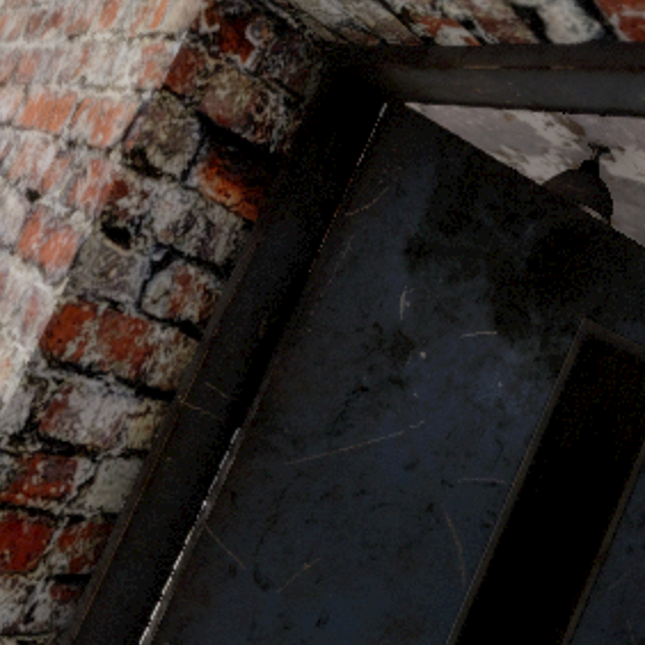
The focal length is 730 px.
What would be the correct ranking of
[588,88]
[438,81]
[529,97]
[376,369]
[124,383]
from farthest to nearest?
1. [376,369]
2. [124,383]
3. [438,81]
4. [529,97]
5. [588,88]

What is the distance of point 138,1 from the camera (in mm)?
1186

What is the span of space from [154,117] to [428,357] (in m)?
0.53

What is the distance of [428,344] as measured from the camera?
116cm

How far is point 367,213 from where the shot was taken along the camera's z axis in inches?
43.7

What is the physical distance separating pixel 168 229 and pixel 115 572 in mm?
486

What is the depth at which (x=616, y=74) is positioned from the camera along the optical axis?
2.25 feet

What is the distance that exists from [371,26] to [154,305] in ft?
1.57

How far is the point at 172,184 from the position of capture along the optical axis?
103 cm

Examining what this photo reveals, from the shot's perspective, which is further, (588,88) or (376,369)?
(376,369)

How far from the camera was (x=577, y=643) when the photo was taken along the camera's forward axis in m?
1.31

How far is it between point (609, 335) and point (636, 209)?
3532mm

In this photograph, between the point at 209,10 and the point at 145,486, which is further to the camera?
the point at 145,486

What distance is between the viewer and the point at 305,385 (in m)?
1.12

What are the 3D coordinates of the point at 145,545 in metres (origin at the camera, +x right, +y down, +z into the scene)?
(-0.24, 0.32, 1.12)

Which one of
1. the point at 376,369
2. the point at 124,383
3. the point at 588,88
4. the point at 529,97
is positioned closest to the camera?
the point at 588,88

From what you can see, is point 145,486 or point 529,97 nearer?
point 529,97

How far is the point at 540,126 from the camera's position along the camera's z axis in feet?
12.5

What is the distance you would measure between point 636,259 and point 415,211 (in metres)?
0.44

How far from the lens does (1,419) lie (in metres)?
1.00

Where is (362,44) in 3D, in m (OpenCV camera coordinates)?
(0.06, -0.40, 1.03)

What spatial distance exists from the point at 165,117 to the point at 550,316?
0.68m

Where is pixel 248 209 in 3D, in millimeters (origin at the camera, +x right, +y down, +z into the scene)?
(-98, -167, 1096)
